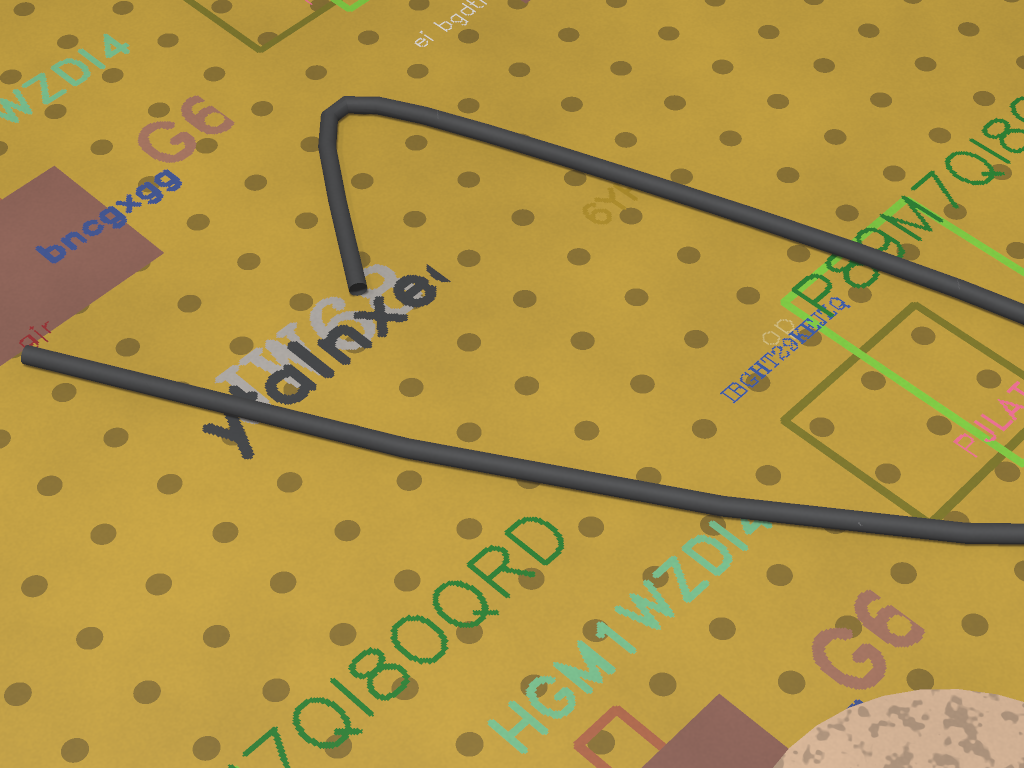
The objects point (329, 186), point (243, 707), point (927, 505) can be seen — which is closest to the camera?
point (243, 707)

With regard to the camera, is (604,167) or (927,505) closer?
(927,505)

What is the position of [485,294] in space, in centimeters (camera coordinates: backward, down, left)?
(-48.5, -2.1, 0.6)

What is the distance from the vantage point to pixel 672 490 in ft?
1.46

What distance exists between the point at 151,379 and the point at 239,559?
5.0cm

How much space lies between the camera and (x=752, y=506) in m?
0.44

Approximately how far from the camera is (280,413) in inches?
18.05

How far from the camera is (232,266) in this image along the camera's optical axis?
491 millimetres

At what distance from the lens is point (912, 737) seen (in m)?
0.41

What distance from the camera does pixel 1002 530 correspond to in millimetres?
438

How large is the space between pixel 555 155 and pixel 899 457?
0.376ft

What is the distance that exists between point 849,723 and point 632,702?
1.67 inches

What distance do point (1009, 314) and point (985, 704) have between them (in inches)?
4.07

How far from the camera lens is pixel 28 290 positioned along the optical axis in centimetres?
48.7

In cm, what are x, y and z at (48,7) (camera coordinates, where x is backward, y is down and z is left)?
(-54.9, -9.8, 12.0)

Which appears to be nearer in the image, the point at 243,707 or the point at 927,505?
the point at 243,707

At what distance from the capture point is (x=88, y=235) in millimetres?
498

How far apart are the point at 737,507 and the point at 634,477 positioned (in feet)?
0.08

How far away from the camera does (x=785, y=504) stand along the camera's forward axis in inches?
17.42

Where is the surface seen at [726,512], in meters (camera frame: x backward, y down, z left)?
(-0.443, 0.027, -0.045)

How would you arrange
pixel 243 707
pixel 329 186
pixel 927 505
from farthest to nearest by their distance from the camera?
pixel 329 186
pixel 927 505
pixel 243 707

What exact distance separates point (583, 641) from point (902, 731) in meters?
0.07

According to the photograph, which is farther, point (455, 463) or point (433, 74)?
point (433, 74)
